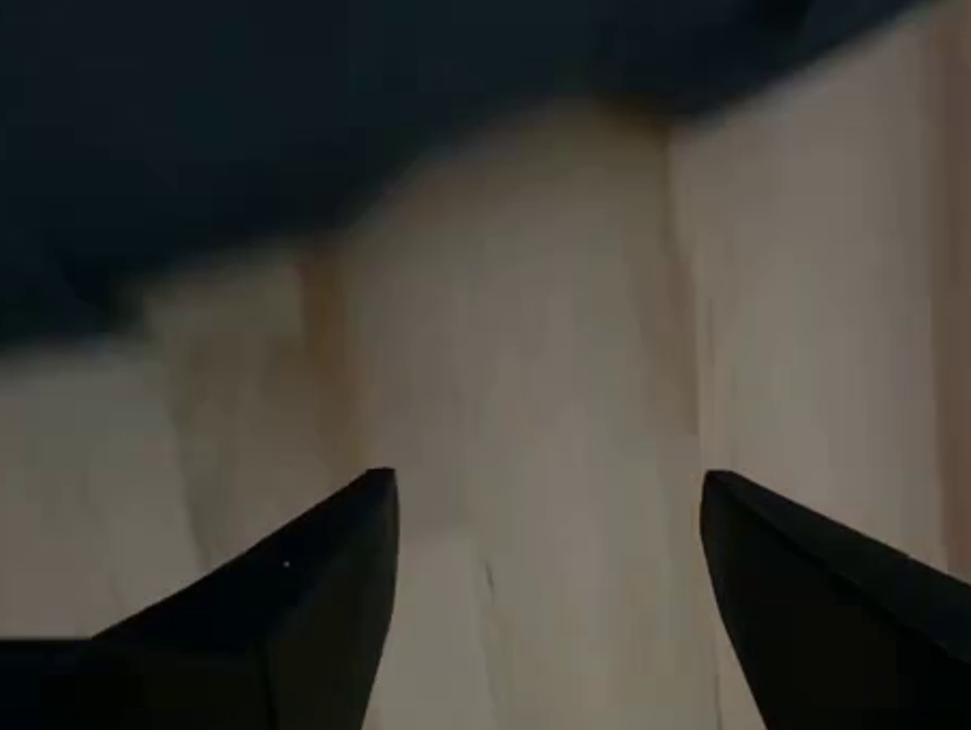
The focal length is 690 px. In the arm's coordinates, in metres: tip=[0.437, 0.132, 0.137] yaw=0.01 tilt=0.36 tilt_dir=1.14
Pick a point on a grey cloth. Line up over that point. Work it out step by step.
Grey cloth: at (229, 138)
Spot straight below the gripper: (449, 416)
Gap right in the image ~ -0.075 m
Gap up in the image ~ 0.095 m
Image right, in the arm's axes = (cos(yaw), sin(yaw)) = (cos(0.01), sin(0.01)) = (1.000, 0.010)
Image up, in the arm's axes = (-sin(yaw), cos(yaw)) = (-0.010, 1.000)
Move = gap right * image right + gap up * image up = -0.075 * (1.000, 0.010) + 0.095 * (-0.010, 1.000) = (-0.076, 0.094) m
Goal = tip + move = (0.437, 0.132) + (-0.076, 0.094) = (0.361, 0.226) m
Distance to move = sqrt((-0.076)**2 + 0.094**2) = 0.121 m
Already lined up (within 0.02 m)? 0.121 >= 0.02, so no
